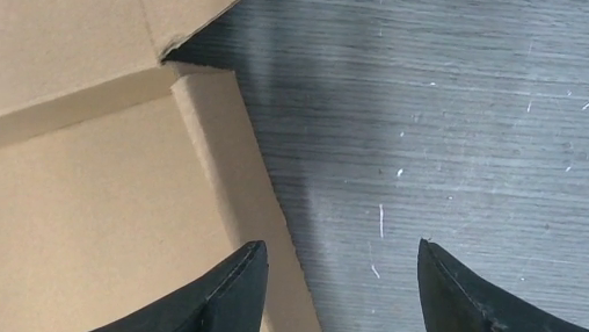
The box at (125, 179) closer than 29 centimeters to the fingertips?
1: No 2: Yes
Answer: 2
